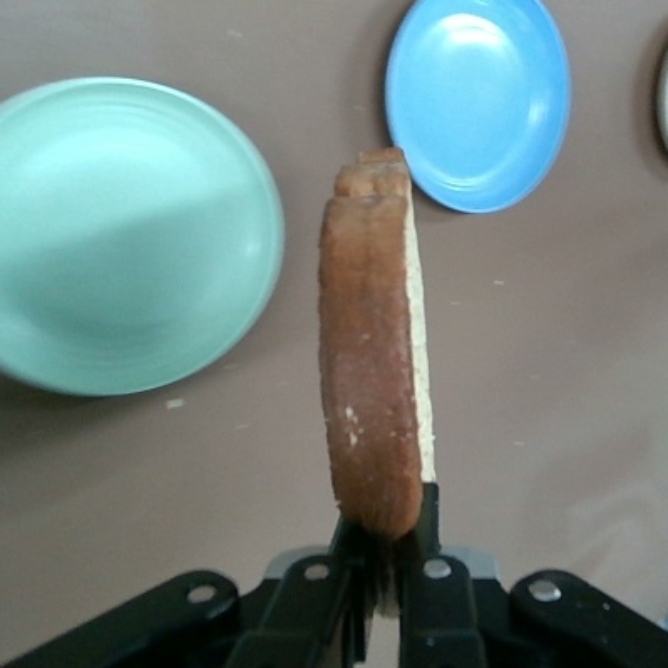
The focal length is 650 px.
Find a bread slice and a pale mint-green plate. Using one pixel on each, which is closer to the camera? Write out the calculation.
Bread slice: pixel (372, 332), depth ~ 11.8 cm
Pale mint-green plate: pixel (101, 231), depth ~ 41.0 cm
Compare the depths: 11.8 < 41.0
Answer: bread slice
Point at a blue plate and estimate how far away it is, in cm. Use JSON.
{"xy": [477, 74], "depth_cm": 56.2}
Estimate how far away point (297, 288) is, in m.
0.511
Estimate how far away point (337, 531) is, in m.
0.136
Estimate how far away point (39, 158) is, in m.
0.379
